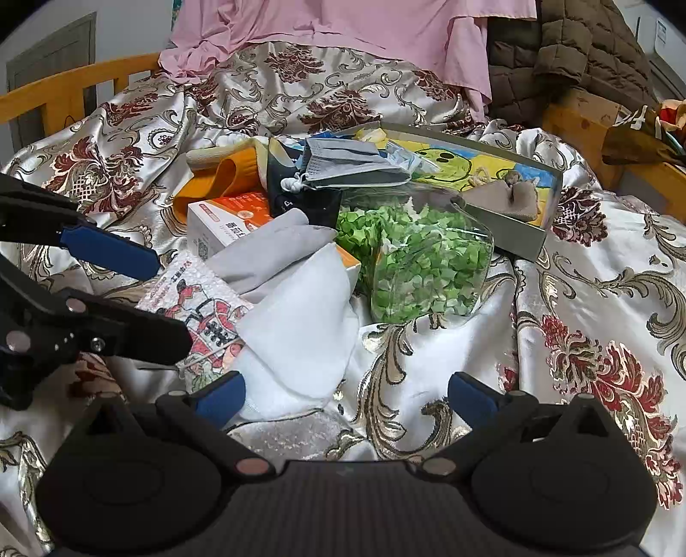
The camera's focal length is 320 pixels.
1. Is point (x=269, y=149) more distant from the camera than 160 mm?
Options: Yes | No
Yes
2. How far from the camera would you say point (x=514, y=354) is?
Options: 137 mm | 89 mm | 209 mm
209 mm
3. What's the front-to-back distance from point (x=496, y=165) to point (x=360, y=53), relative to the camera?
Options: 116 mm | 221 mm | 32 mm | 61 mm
221 mm
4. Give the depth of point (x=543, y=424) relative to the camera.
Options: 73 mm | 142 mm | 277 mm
73 mm
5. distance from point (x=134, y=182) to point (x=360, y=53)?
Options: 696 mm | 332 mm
696 mm
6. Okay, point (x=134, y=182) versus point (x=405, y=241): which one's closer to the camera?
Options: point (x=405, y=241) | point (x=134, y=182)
point (x=405, y=241)
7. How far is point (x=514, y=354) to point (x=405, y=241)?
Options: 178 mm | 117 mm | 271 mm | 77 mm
117 mm
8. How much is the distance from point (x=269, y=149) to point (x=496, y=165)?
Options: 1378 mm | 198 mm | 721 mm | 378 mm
378 mm
